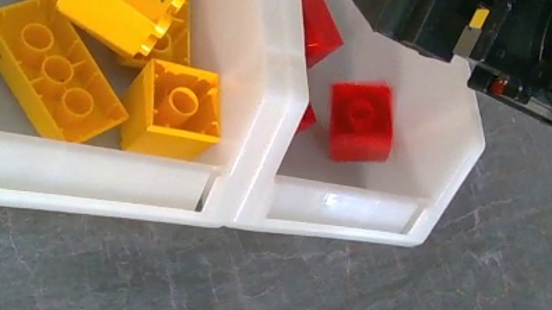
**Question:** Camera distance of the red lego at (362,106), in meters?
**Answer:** 0.299 meters

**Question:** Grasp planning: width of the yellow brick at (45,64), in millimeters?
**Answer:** 35 millimeters

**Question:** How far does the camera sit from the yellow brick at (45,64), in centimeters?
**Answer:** 22.6 centimeters

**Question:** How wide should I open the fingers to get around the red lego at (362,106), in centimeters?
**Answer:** 3.3 centimeters

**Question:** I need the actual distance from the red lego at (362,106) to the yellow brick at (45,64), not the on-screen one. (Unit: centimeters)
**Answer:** 16.5 centimeters

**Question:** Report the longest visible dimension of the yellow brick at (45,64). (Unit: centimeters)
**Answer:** 6.3 centimeters

